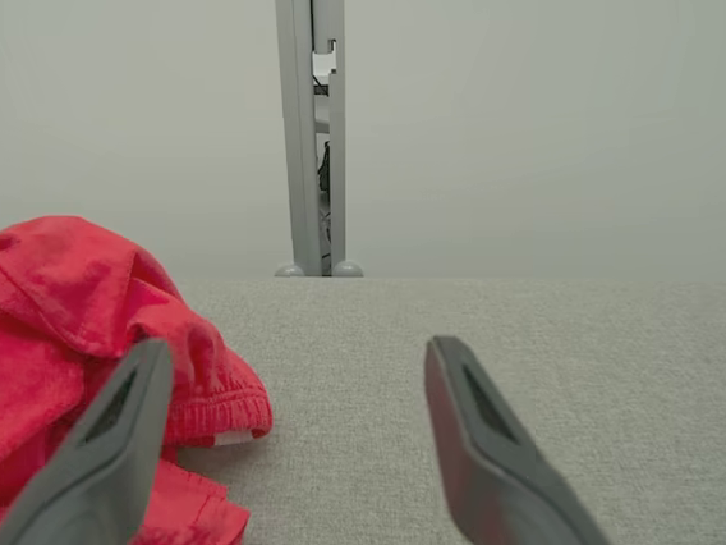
I want to know how far the point at (327, 136) is from the camera. Measure in mm.
732
Is it the case that the point at (527, 280) is closer to the camera than the point at (395, 417)?
no
Let me know the depth of the point at (74, 59). Measure in mm.
678
Find the distance between the point at (327, 136) and the point at (74, 59). Measure in mm.
295
the depth at the point at (1, 431) (mm)?
178
For this image, determine the depth of the point at (637, 78). Measure in mm.
698
